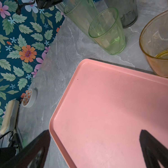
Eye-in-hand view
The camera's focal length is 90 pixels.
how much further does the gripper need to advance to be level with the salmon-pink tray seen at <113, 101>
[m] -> 0.129 meters from the fingertips.
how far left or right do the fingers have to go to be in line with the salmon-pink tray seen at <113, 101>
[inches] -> Estimate: 2.1 inches to the right.
